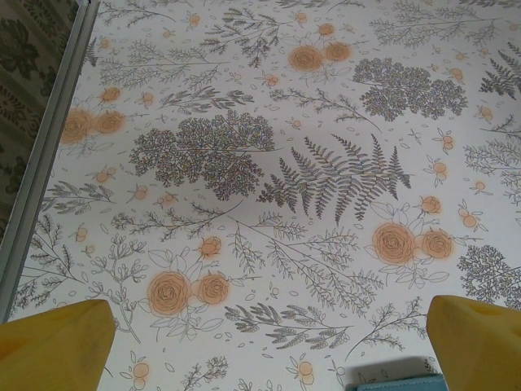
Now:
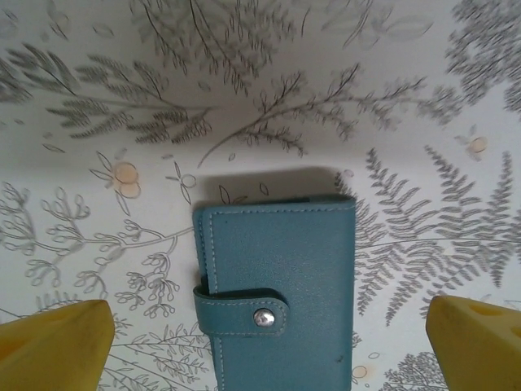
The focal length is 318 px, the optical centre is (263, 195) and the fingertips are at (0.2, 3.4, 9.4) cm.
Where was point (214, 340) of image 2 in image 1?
out of view
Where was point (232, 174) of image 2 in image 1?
[364, 365]
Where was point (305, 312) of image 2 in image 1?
out of view
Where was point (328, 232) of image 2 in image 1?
out of view
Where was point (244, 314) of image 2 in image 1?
out of view
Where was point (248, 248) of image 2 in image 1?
out of view
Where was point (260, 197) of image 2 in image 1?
[383, 379]
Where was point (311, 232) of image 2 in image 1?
out of view
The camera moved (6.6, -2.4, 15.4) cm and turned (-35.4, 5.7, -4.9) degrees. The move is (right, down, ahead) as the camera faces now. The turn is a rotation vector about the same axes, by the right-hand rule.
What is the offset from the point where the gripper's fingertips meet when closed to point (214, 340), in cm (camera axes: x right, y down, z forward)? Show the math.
Match in image 1: out of view, so can't triangulate
Depth: about 15.5 cm
Right of the camera = (x - centre x) * depth / focal length = (214 - 263) * 15.5 / 318 = -2.4 cm
Down from the camera = (y - centre y) * depth / focal length = (340 - 195) * 15.5 / 318 = 7.1 cm
Offset = (right, down, depth) - fingertips = (-2.4, 7.1, 15.5) - (0.2, 3.4, 9.4) = (-2.6, 3.7, 6.1) cm
Would the fingertips close on that exact spot? no
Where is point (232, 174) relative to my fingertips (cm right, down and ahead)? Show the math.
Match in image 1: (364, 365)
Lens distortion: small
With the camera's turn undone = (364, 365) rotated by (35.4, -5.7, 4.9) degrees = (315, 159)
Shift in x = 315 - 232 = 83 px
Pixels from centre = 315 - 263 = 52 px
Depth = (focal length * move right - pixels from centre * move ahead) / shift = (318 * 6.6 - 52 * 15.4) / 83 = (2098.8 - 800.8) / 83 = 1298 / 83 = 15.6 cm
Right of the camera = (x - centre x) * depth / focal length = (232 - 263) * 15.6 / 318 = -1.5 cm
Down from the camera = (y - centre y) * depth / focal length = (174 - 195) * 15.6 / 318 = -1.0 cm
Offset = (right, down, depth) - fingertips = (-1.5, -1.0, 15.6) - (0.2, 3.4, 9.4) = (-1.7, -4.4, 6.2) cm
Would the fingertips close on that exact spot? no
